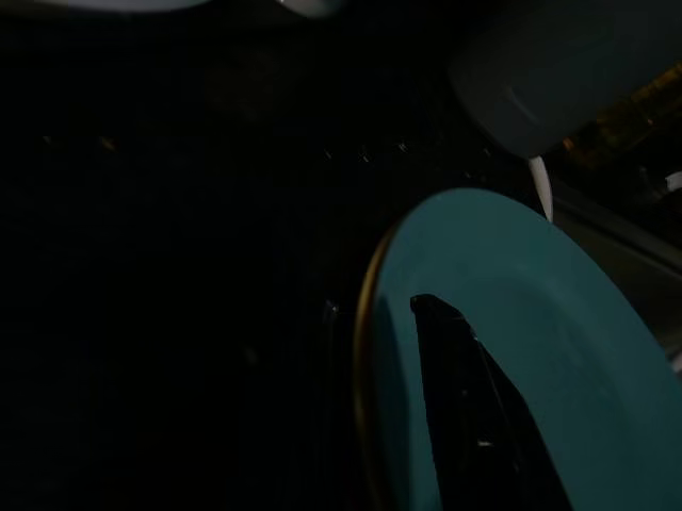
the plate at column 513, row 319 camera distance	19.1 cm
the spot at pixel column 510, row 188 camera distance	29.8 cm
the spot at pixel column 404, row 251 camera distance	15.0 cm
the spot at pixel column 623, row 428 camera distance	19.8 cm
